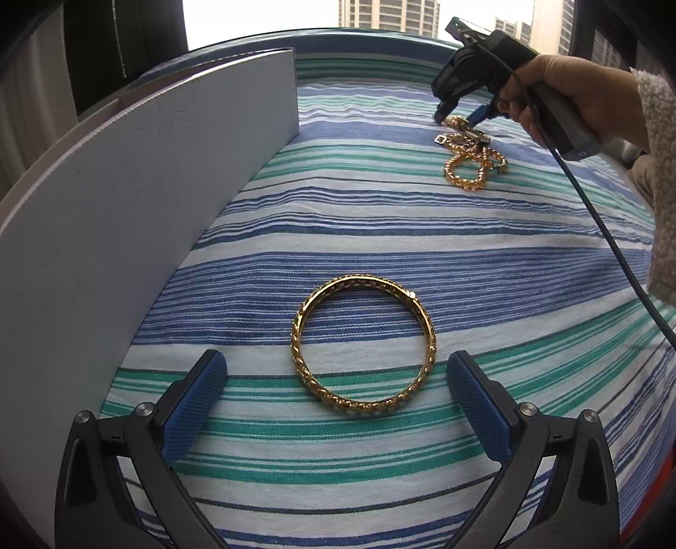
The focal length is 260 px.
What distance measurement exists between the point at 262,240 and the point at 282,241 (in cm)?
1.3

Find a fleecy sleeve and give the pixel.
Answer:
(661,178)

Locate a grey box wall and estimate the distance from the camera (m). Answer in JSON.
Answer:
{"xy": [127, 203], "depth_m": 0.094}

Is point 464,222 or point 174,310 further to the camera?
point 464,222

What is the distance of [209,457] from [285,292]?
0.294 ft

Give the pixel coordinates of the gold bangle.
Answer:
(363,346)

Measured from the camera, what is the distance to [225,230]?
0.160 m

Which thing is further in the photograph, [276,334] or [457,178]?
[457,178]

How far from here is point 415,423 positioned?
0.312 feet

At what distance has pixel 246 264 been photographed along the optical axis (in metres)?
0.143

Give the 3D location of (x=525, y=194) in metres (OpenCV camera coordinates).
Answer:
(0.185, -0.085, 0.196)

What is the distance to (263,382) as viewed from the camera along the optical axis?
105 mm

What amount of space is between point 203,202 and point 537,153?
1.413 ft

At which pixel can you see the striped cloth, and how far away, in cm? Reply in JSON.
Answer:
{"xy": [380, 237], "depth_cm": 15.5}

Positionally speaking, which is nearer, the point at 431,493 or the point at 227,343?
the point at 431,493

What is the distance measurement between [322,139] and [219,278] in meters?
0.180

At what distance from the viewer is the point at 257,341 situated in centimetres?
11.7

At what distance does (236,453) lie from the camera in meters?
0.086

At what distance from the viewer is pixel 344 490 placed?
0.260 feet

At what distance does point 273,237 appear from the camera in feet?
0.508

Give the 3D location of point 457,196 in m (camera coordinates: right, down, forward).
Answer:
(0.097, -0.068, 0.184)
